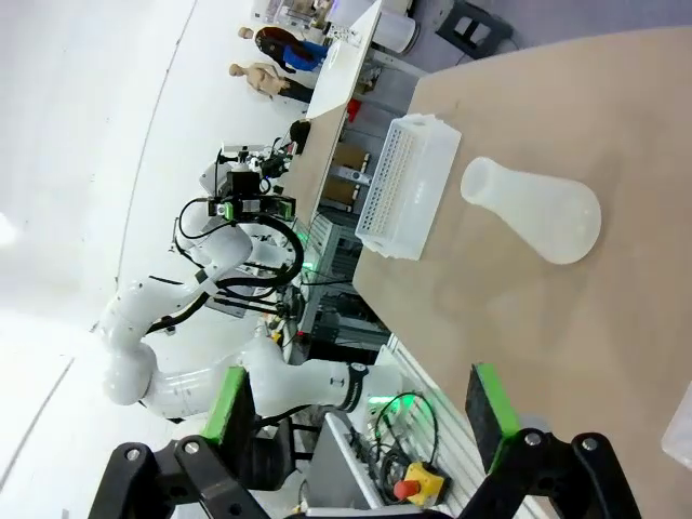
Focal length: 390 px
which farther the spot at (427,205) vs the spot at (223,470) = spot at (427,205)
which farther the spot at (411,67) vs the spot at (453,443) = spot at (411,67)
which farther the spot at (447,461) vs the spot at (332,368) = spot at (332,368)
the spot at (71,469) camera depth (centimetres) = 198.8
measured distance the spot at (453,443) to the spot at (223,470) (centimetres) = 76.3
